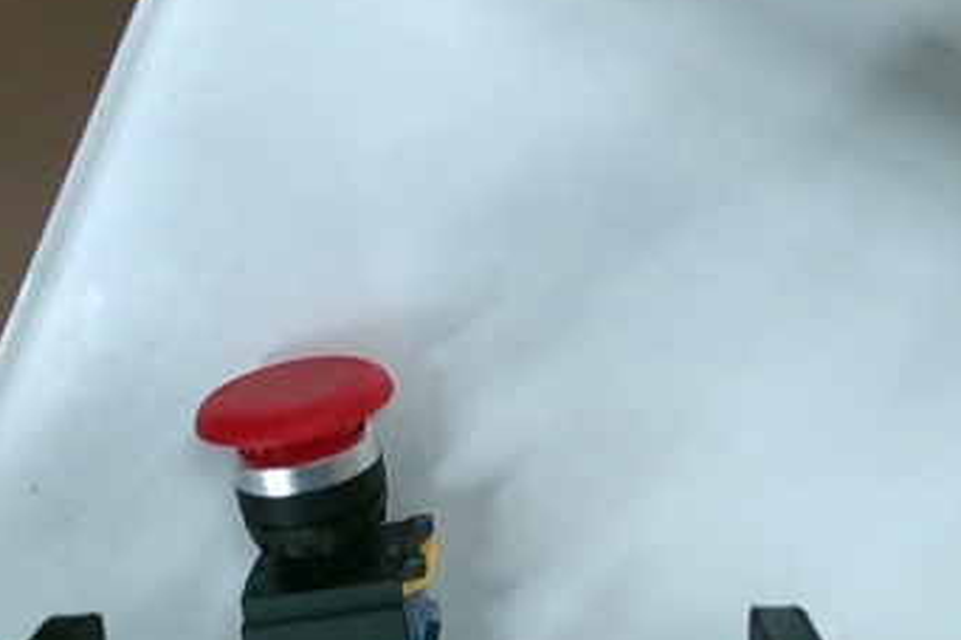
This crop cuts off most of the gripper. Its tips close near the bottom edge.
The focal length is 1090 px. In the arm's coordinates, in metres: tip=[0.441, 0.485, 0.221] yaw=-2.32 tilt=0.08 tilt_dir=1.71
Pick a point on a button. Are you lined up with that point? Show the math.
Button: at (314, 545)
Going straight down, the gripper lands at: (463, 444)
Error right in the picture ≈ -0.027 m
Error up in the picture ≈ -0.009 m
Picture right, in the arm's axes = (cos(yaw), sin(yaw)) = (cos(-2.32), sin(-2.32)) = (-0.681, -0.732)
Picture up, in the arm's axes = (-sin(yaw), cos(yaw)) = (0.732, -0.681)
Move = error right × picture right + error up × picture up = -0.027 × (-0.681, -0.732) + (-0.009) × (0.732, -0.681) = (0.012, 0.026) m
Target = tip + move = (0.441, 0.485) + (0.012, 0.026) = (0.453, 0.511) m
Distance to move = √(0.012² + 0.026²) = 0.029 m
Lined up (within 0.02 m)? 0.029 ≥ 0.02, so no
